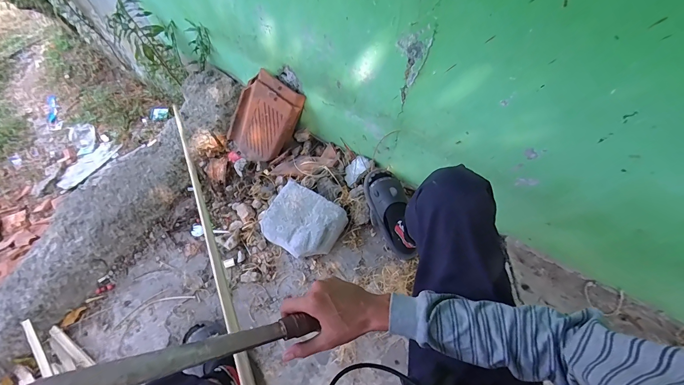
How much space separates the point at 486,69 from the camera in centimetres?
62.0

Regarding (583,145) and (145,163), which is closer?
(583,145)

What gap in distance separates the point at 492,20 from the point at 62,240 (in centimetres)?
134.0

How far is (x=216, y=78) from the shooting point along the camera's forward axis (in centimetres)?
126.8

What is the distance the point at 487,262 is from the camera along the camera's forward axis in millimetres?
461

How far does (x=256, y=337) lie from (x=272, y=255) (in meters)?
0.641

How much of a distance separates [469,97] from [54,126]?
2.655 metres

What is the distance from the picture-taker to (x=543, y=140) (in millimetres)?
663

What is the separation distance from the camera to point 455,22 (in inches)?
23.15

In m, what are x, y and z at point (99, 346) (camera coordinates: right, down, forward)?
(-0.721, 0.459, 0.932)

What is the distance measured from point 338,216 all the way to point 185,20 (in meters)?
0.928

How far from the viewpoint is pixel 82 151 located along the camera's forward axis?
196.9cm

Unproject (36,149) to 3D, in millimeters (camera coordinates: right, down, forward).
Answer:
(-1945, -272, 1999)

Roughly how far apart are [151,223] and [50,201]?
105.4 centimetres

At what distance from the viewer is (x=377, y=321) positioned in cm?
42.8

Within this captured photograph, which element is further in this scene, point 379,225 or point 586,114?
point 379,225

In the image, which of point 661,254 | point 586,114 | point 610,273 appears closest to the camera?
point 586,114

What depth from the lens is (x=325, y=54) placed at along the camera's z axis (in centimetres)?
84.7

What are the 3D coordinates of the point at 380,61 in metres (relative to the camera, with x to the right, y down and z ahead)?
(0.091, -0.315, 0.759)

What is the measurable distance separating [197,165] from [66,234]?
1.509 ft

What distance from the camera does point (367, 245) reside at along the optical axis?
1.022m

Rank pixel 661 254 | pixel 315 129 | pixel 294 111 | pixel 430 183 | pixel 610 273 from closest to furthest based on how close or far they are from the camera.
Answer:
pixel 430 183 < pixel 661 254 < pixel 610 273 < pixel 294 111 < pixel 315 129

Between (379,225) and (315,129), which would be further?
(315,129)
